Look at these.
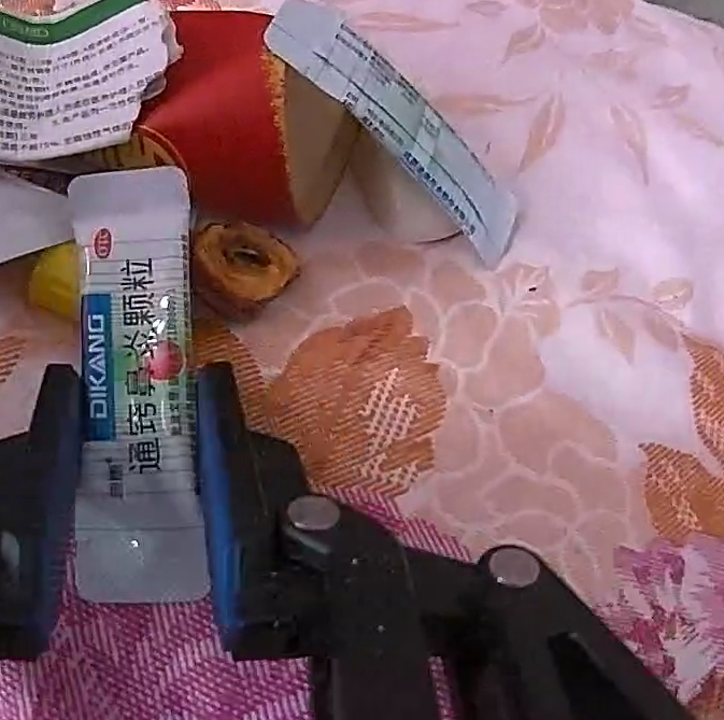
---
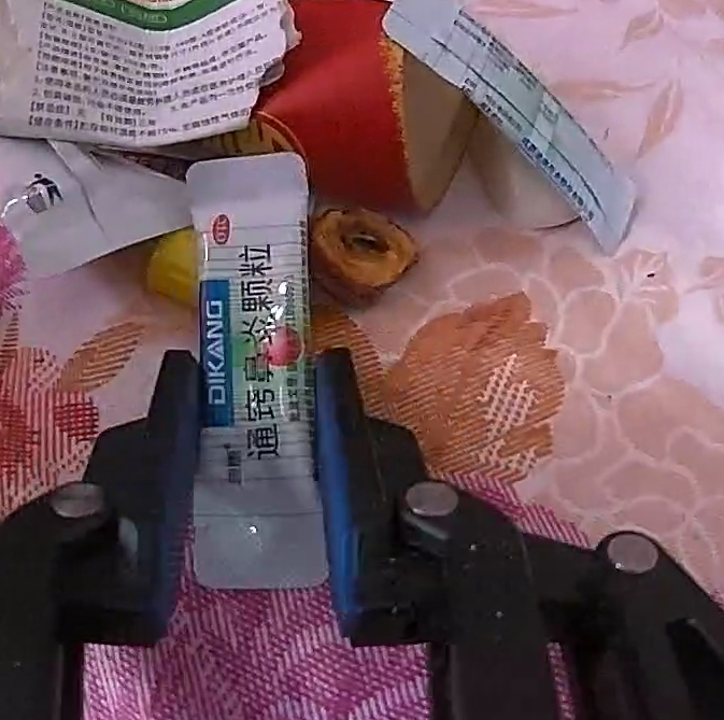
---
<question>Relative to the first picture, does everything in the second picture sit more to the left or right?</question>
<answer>right</answer>
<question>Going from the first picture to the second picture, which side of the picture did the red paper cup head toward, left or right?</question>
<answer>right</answer>
